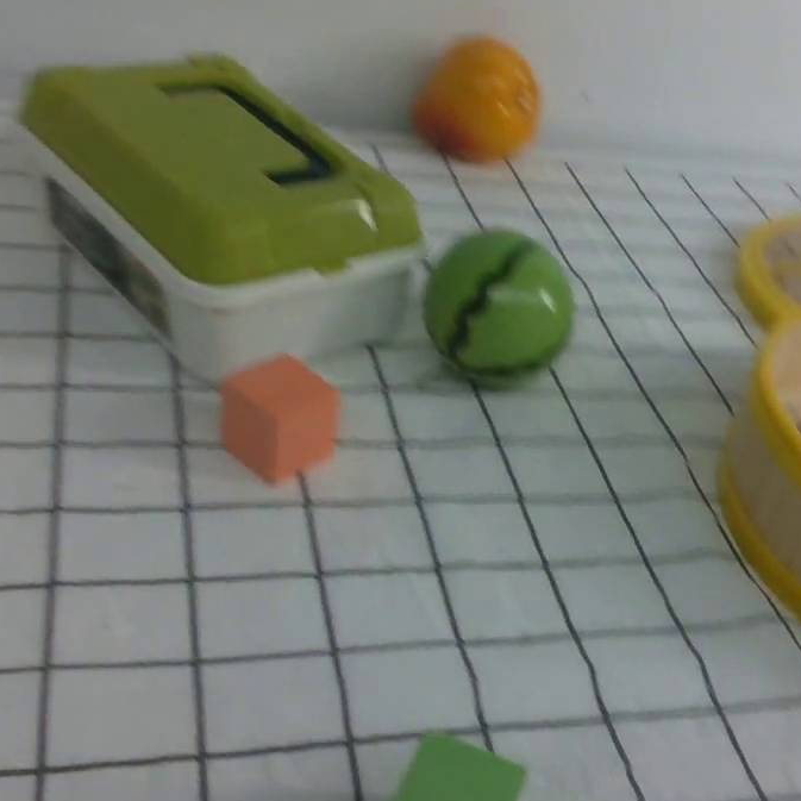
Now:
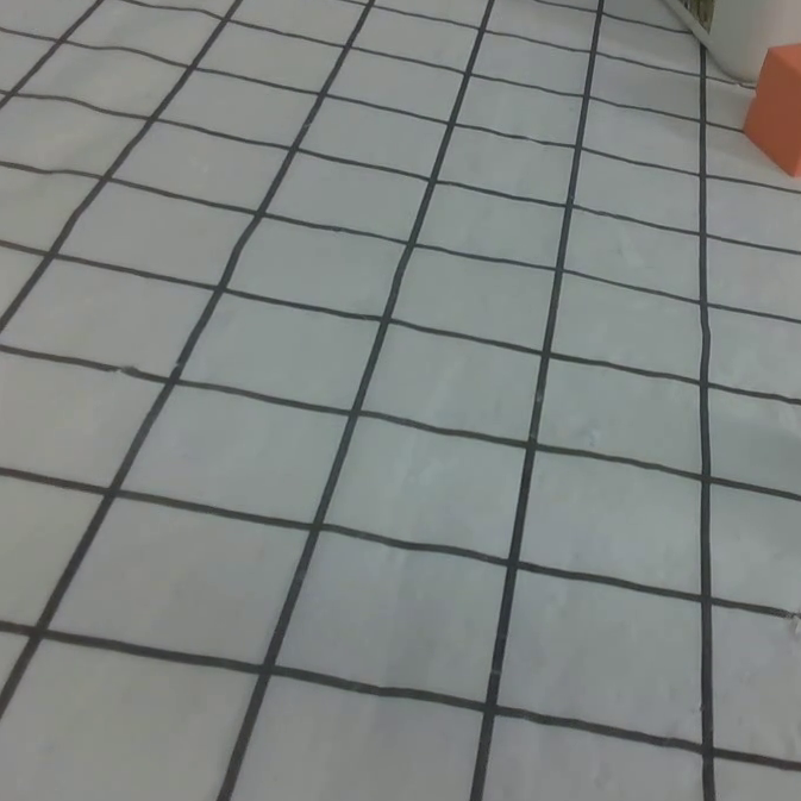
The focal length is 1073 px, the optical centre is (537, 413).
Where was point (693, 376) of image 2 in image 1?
[191, 751]
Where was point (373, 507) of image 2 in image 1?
out of view
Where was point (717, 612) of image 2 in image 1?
out of view
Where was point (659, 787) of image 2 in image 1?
out of view
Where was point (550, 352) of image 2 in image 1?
[45, 768]
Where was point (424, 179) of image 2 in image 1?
out of view
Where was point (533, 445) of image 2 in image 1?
out of view
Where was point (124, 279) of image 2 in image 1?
out of view
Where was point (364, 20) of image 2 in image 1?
out of view
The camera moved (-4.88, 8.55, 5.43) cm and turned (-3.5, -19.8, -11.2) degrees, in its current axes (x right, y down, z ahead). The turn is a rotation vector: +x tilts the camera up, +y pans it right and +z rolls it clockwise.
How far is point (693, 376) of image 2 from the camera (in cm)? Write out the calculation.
In image 1: (191, 751)
Lens distortion: small
Corrected for the turn = (191, 751) rotated by (3.5, 19.8, 11.2) degrees = (525, 630)
Shift in y = 630 - 376 = 254 px
Pixels from centre = 630 - 413 = 217 px
Depth = (focal length * move down - pixels from centre * move ahead) / shift = (1073 * 8.55 - 217 * 5.43) / 254 = (9174.15 - 1178.31) / 254 = 7995.84 / 254 = 31.5 cm
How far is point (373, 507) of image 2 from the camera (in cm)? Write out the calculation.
In image 1: out of view, so can't triangulate
Depth by eye: about 25.9 cm
